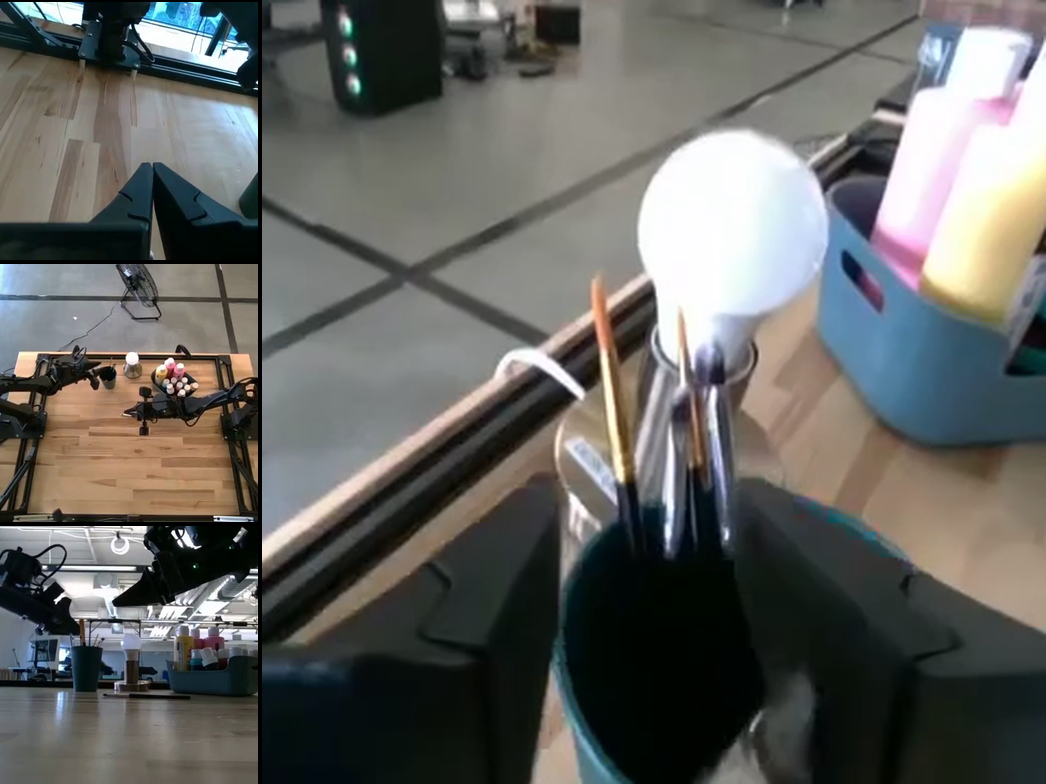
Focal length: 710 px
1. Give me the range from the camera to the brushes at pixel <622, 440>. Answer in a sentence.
The camera is separated from the brushes at pixel <622, 440> by 5.9 in.
